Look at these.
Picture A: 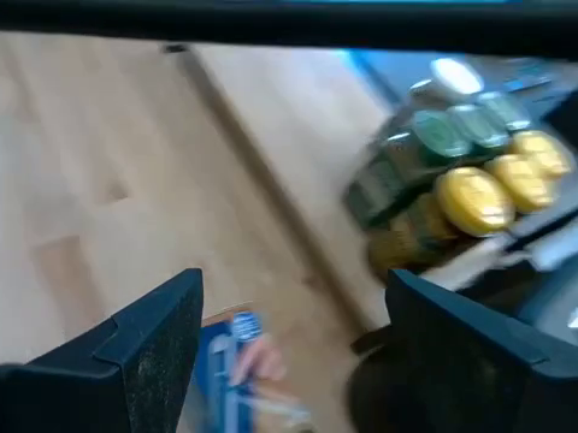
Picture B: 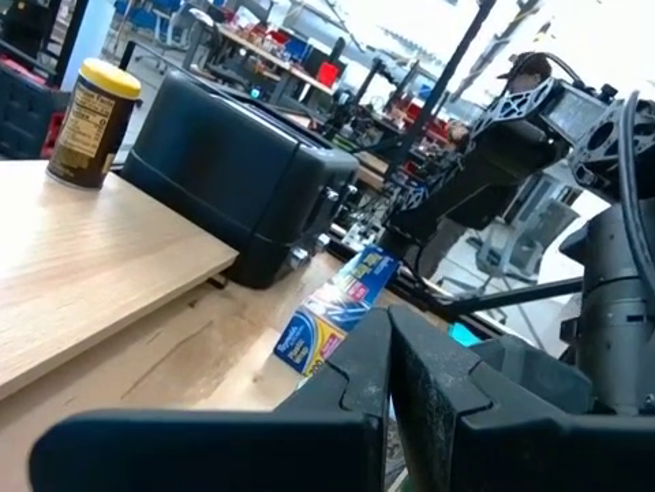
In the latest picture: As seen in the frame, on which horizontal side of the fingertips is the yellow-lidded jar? Left
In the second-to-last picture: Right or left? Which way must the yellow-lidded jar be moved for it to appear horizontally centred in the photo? Left
